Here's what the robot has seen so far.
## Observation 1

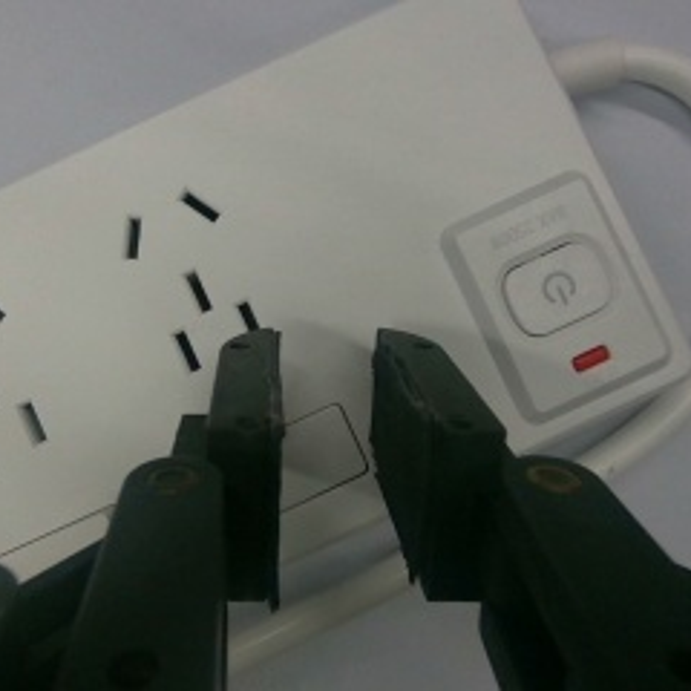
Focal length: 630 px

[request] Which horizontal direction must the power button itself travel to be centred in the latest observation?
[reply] left
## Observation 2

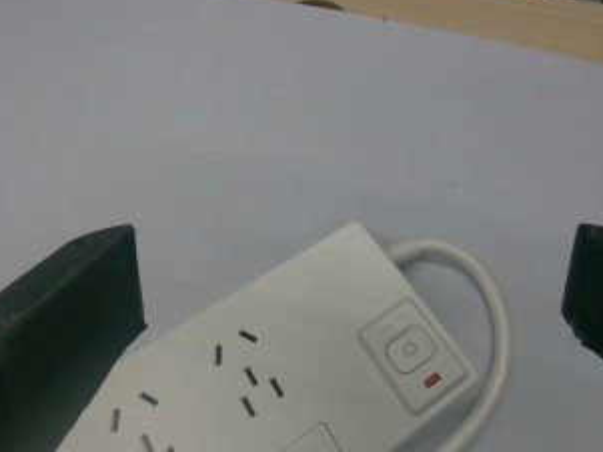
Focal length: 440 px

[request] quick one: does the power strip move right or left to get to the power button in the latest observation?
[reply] right
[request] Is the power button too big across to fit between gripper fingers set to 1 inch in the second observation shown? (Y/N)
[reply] N
